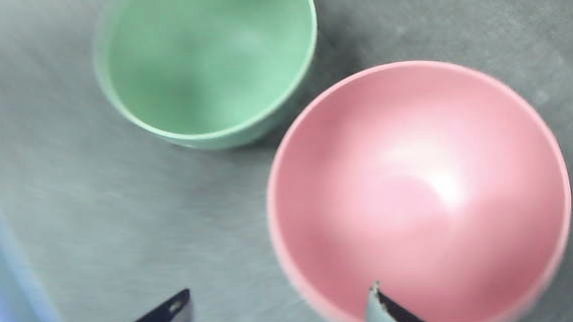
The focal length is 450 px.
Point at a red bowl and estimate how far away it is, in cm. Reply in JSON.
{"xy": [422, 195], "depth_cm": 31.0}
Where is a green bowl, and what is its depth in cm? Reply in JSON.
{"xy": [208, 61], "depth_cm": 36.2}
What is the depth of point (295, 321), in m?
0.31
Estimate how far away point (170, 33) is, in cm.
34.2
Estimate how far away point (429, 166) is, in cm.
30.7
